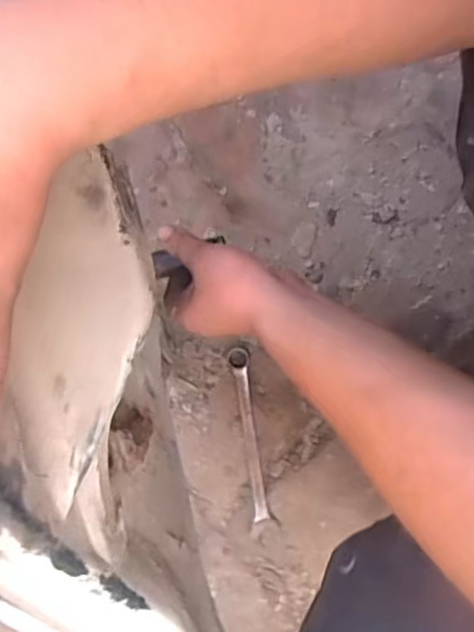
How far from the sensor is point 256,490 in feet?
2.35

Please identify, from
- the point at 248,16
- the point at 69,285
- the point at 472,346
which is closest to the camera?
the point at 248,16

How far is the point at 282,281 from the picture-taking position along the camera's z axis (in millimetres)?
456

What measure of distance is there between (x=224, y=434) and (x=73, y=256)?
0.47 meters

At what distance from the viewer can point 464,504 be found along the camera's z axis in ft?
1.06

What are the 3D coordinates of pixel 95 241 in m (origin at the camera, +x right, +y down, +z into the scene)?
(-0.064, -0.036, 0.284)

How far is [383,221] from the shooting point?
27.11 inches

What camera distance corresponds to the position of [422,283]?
0.69 m

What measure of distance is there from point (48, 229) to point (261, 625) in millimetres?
600

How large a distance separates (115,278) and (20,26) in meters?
0.12

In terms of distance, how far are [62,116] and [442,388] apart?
0.26 metres

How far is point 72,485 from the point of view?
29.0 centimetres

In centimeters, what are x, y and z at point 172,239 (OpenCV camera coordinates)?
(-5.3, -6.6, 51.4)

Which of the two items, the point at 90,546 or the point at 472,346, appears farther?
the point at 472,346

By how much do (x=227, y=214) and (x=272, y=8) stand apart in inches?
20.00

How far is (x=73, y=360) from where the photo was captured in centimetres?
28.8

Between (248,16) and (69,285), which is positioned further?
(69,285)

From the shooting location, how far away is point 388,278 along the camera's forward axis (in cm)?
69.1

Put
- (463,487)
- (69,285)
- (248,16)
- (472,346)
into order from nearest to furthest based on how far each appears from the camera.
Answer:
(248,16) → (69,285) → (463,487) → (472,346)

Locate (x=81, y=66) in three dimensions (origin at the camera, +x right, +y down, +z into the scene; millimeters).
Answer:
(-53, -86, 205)

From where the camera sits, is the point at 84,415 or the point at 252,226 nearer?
the point at 84,415

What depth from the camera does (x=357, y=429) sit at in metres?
0.38

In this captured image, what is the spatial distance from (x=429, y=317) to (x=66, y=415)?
1.632ft
